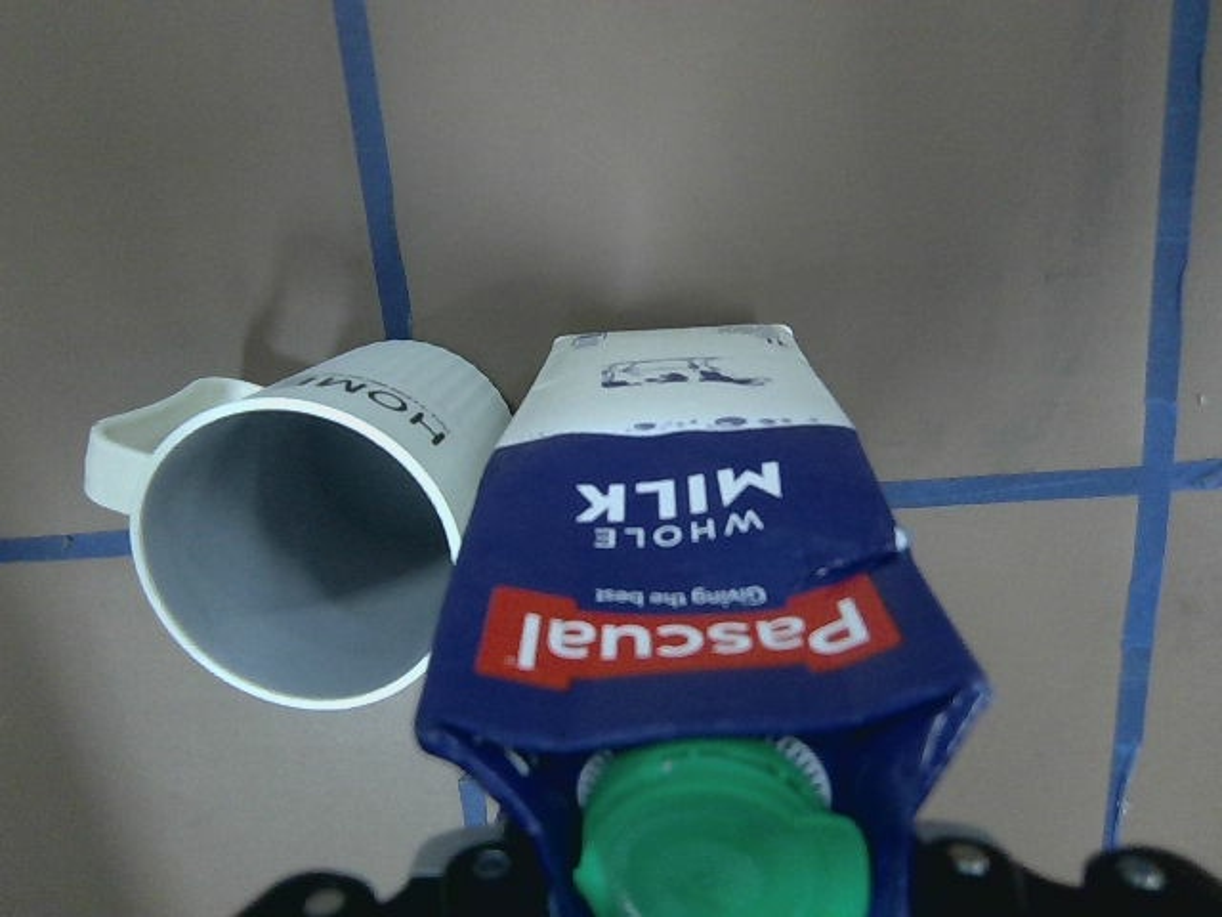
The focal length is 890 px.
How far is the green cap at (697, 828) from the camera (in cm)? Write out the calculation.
Physical size: about 3.3 cm
Edge pixels: (583, 828), (858, 828)
Apparent size = 858 - 583 = 275 px
Depth = focal length * physical size / apparent size = 890 * 3.3 / 275 = 10.7 cm
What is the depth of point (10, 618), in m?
0.341
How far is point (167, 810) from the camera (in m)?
0.363
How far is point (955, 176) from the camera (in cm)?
26.7
